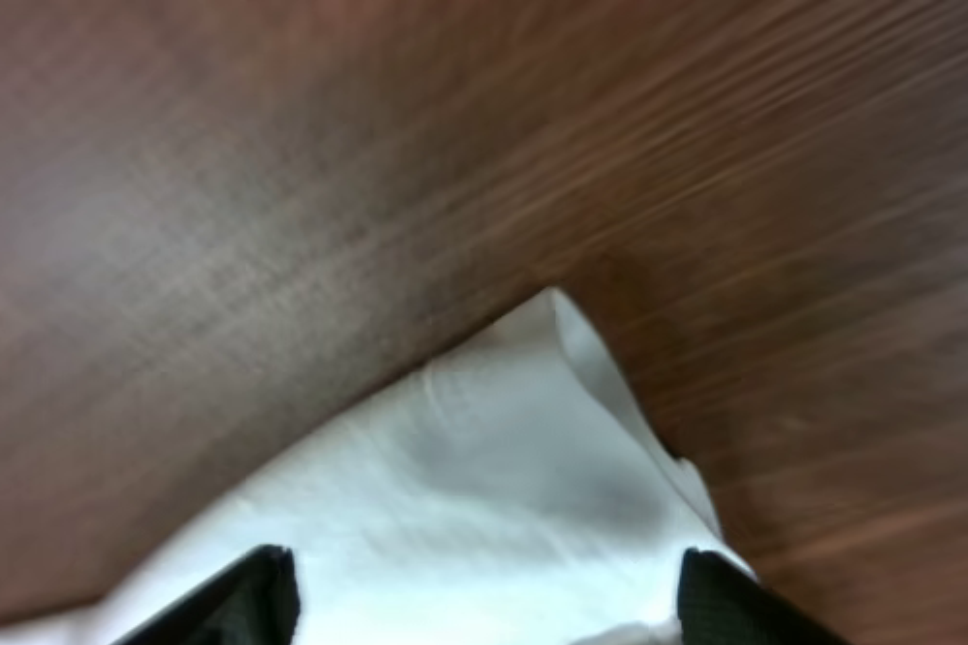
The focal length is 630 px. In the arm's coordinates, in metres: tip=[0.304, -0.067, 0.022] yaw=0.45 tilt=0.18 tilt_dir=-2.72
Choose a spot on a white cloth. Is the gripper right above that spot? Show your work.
White cloth: at (486, 512)
Where the gripper would land: (510, 486)
Offset right in the image ≈ -0.004 m
Offset up in the image ≈ -0.007 m
Image right, in the arm's axes = (cos(yaw), sin(yaw)) = (cos(0.45), sin(0.45)) = (0.900, 0.435)
Image up, in the arm's axes = (-sin(yaw), cos(yaw)) = (-0.435, 0.900)
Move = offset right * image right + offset up * image up = -0.004 * (0.900, 0.435) + (-0.007) * (-0.435, 0.900) = (-0.001, -0.008) m
New position = tip + move = (0.304, -0.067) + (-0.001, -0.008) = (0.303, -0.075) m
Length of the move = sqrt((-0.001)^2 + (-0.008)^2) = 0.008 m
Lined up (within 0.02 m)? 0.008 < 0.02, so yes
